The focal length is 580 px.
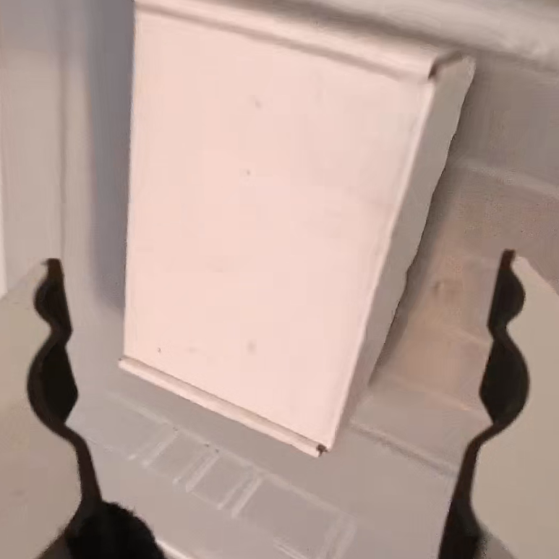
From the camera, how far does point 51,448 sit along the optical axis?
0.078 m

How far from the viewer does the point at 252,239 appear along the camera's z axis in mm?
212

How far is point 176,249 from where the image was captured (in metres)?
0.229

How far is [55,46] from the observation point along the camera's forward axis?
0.290 m

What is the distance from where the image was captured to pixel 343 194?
192mm

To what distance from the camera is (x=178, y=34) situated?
0.197 m

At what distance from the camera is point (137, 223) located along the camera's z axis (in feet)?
0.765

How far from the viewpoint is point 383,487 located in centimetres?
27.4
